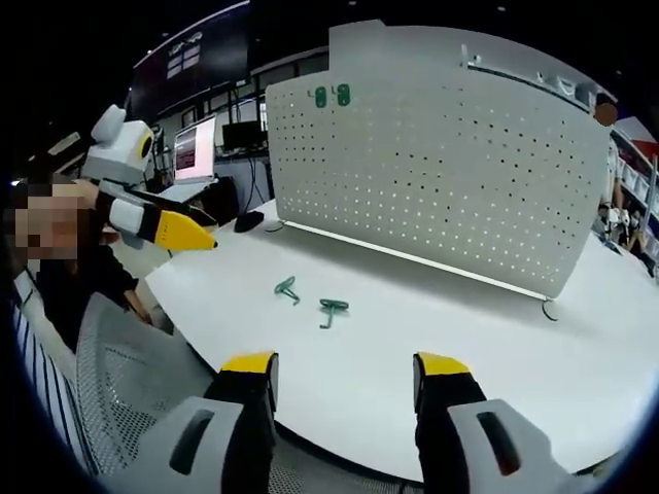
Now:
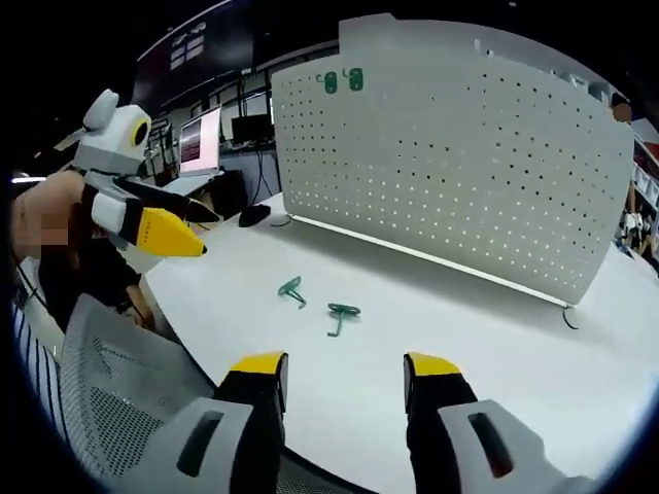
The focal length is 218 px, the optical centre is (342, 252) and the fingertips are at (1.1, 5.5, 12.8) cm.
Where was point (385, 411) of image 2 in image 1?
[380, 396]
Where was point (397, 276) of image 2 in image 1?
[384, 276]
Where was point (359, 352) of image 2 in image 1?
[349, 342]
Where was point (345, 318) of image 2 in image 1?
[335, 312]
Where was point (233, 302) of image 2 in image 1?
[232, 301]
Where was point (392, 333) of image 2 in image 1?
[379, 325]
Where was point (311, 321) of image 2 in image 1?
[305, 316]
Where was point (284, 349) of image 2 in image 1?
[275, 348]
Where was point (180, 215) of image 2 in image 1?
[191, 218]
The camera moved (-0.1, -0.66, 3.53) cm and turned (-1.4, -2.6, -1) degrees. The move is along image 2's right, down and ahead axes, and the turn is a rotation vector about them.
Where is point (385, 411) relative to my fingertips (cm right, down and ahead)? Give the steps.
Match in image 1: (380, 396)
Lens distortion: too large to triangulate
Depth by eye ≈ 17.9 cm
Right of the camera ≈ 4.5 cm
Down from the camera ≈ 16.4 cm
From the fingertips = (right, down, depth) - fingertips = (4.5, 16.4, 17.9) - (1.1, 5.5, 12.8) = (3.4, 10.9, 5.1) cm
Between the fingers? no
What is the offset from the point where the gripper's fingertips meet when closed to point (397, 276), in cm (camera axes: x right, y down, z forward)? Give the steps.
Match in image 1: (384, 276)
Lens distortion: small
With the camera's turn undone = (384, 276) rotated by (1.4, 2.6, 1) degrees = (394, 272)
Shift in y = 272 - 276 = -4 px, too small to triangulate
Depth by eye ≈ 35.6 cm
Right of the camera ≈ 9.3 cm
Down from the camera ≈ 3.9 cm
From the fingertips = (right, down, depth) - fingertips = (9.3, 3.9, 35.6) - (1.1, 5.5, 12.8) = (8.2, -1.6, 22.8) cm
Between the fingers? no
